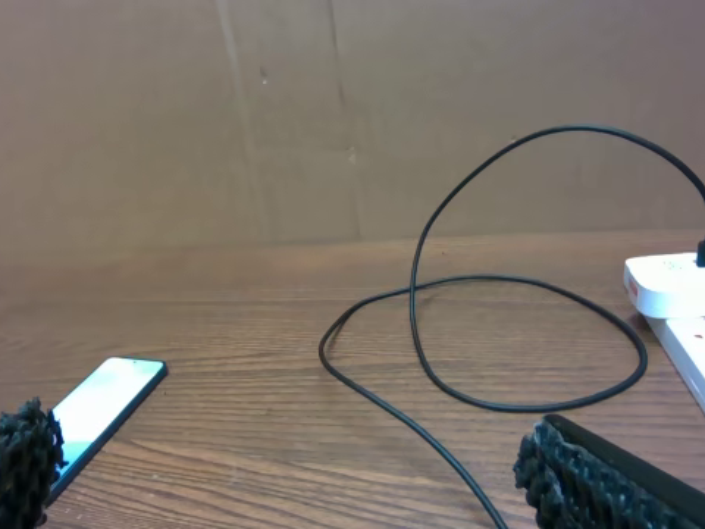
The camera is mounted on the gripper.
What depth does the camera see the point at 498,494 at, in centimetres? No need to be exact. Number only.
29
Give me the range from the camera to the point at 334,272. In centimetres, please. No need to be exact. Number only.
58
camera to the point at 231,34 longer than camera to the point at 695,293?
yep
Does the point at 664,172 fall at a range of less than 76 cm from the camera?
yep
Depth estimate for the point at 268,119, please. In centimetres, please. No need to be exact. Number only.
62
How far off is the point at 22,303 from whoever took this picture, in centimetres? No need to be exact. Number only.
62
